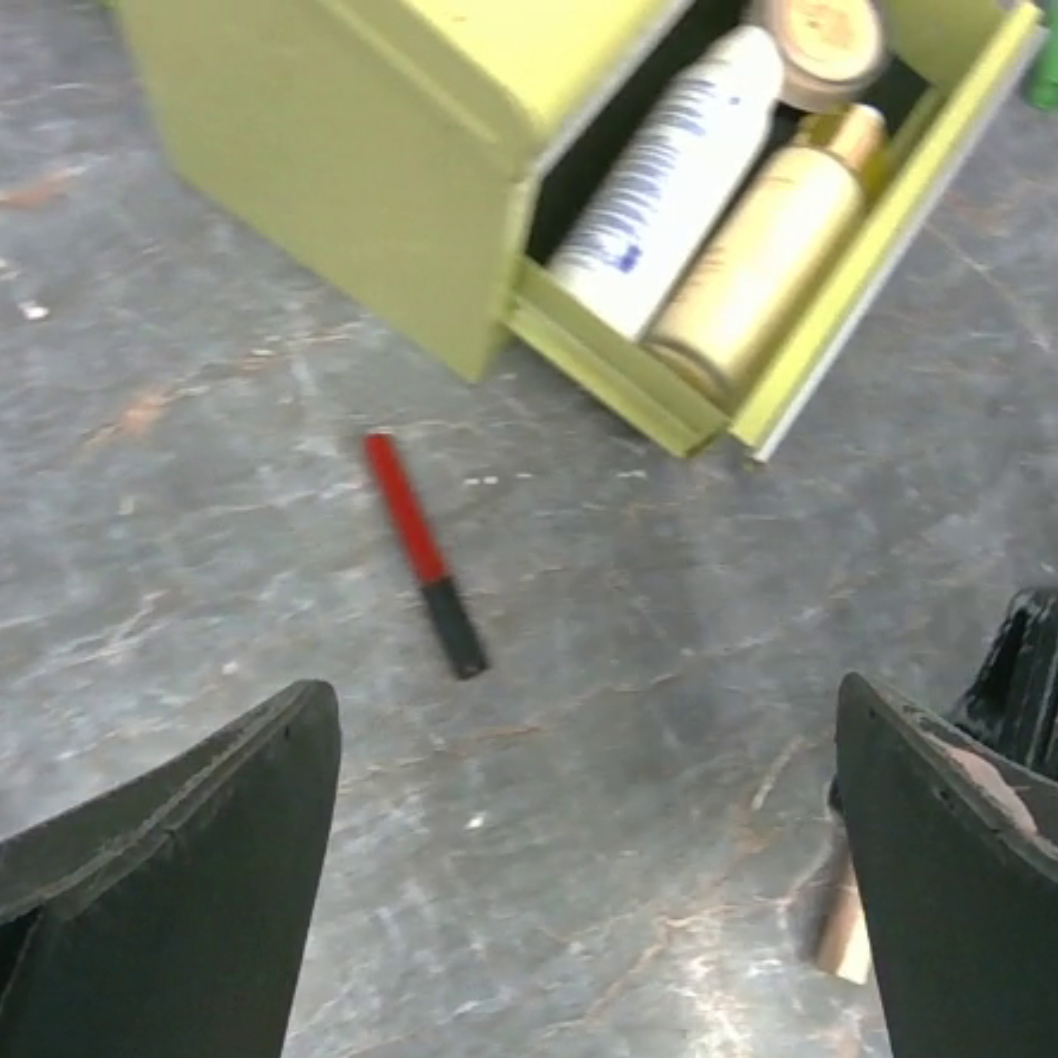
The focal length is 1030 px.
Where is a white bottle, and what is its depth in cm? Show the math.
Position in the image: (620, 260)
Endpoints: (632, 141), (725, 204)
Size in pixels = √((725 − 632)² + (204 − 141)²) = 112 px
Actual size ≈ 4.3 cm
Depth = focal length × actual size ÷ size in pixels = 1030 × 4.3 ÷ 112 = 39.5 cm
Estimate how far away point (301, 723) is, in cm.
12.6
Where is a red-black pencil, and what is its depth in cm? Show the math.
Position in the image: (422, 554)
Endpoints: (372, 435), (473, 672)
Size in pixels = √((473 − 372)² + (672 − 435)²) = 258 px
Actual size ≈ 9.9 cm
Depth = focal length × actual size ÷ size in pixels = 1030 × 9.9 ÷ 258 = 39.5 cm
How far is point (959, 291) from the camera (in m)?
0.47
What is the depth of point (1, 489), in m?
0.38
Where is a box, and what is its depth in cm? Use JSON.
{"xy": [401, 129], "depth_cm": 28.6}
